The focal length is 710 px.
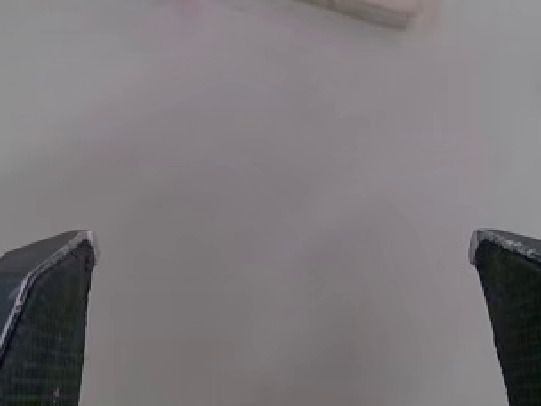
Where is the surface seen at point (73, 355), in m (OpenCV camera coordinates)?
(-0.025, 0.020, 0.089)

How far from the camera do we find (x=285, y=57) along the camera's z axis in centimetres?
21.0

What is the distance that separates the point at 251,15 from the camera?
0.710 ft

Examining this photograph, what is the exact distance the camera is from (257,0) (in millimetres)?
219

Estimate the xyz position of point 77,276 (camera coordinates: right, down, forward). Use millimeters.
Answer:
(-26, 10, 93)

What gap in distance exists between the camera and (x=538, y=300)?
0.280 ft

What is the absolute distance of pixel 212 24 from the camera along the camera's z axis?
0.699 feet

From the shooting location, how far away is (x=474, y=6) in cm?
22.6

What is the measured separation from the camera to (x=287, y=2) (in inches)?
8.66

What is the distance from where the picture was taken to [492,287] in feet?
0.33

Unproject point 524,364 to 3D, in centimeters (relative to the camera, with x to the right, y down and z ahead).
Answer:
(3.2, 2.0, 8.9)

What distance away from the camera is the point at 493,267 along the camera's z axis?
0.10 meters

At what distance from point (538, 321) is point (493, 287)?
0.02m
